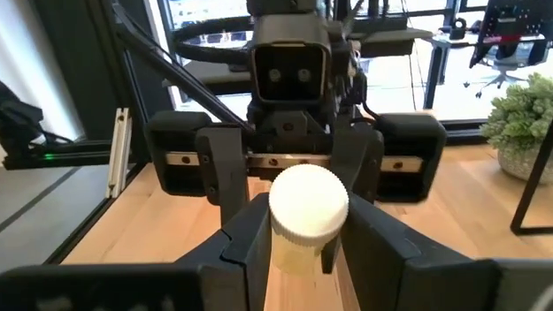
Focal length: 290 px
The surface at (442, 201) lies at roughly 14.6 inches from the camera.
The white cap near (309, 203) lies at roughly 3.6 inches from the camera.
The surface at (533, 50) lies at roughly 107.0 inches from the camera.
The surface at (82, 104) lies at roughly 95.4 inches from the camera.
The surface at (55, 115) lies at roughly 91.1 inches from the camera.
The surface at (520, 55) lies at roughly 110.1 inches from the camera.
